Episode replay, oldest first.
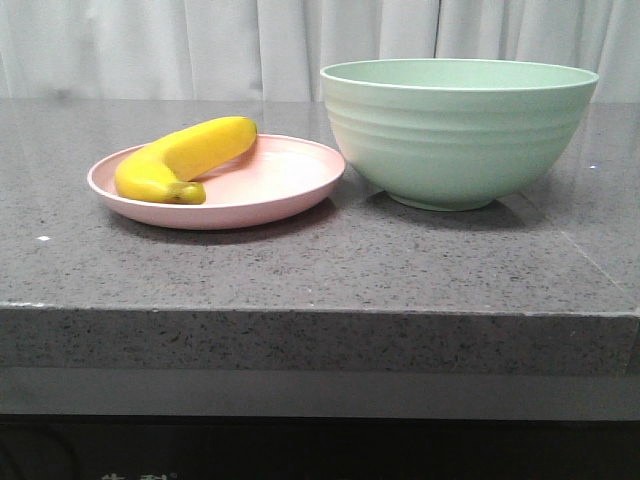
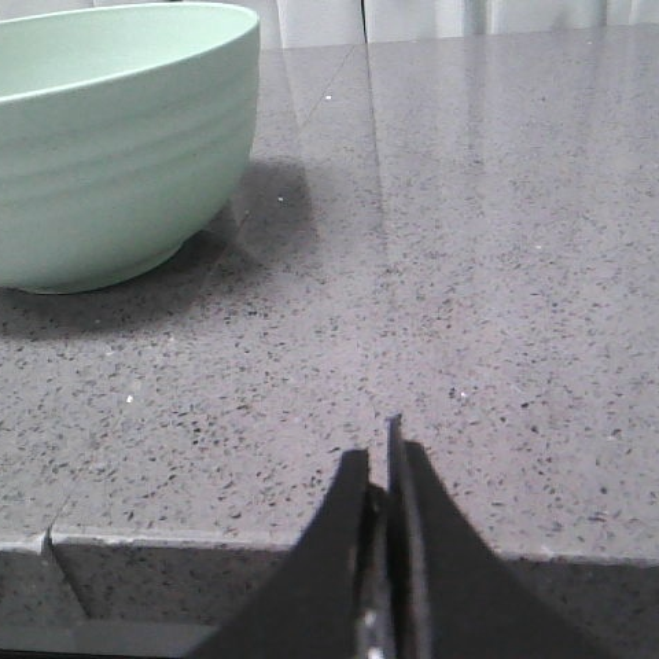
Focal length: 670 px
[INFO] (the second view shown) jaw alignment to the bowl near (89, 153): left by 99 mm and up by 41 mm
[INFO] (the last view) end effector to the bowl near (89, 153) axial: 134 mm
